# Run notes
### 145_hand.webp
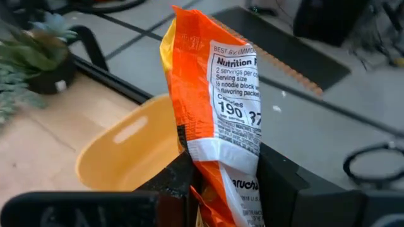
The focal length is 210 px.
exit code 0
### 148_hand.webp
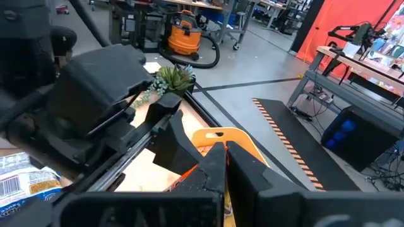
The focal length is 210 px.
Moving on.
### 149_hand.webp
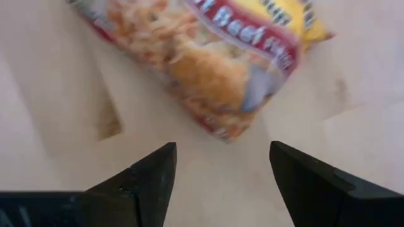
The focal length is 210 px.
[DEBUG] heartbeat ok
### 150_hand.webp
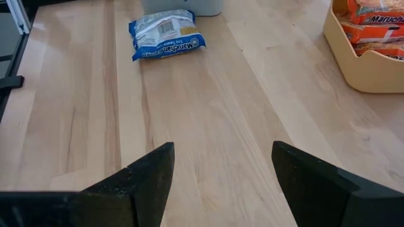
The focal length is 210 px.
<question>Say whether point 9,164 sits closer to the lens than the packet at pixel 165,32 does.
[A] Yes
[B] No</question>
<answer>A</answer>
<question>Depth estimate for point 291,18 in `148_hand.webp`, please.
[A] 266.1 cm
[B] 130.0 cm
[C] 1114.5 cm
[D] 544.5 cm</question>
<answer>D</answer>
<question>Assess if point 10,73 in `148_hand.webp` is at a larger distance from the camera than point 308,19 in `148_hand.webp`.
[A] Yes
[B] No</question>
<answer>B</answer>
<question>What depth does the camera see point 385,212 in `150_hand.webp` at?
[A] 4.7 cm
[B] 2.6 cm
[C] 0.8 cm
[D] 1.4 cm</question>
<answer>A</answer>
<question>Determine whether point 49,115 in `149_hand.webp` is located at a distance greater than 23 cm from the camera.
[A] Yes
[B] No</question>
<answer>B</answer>
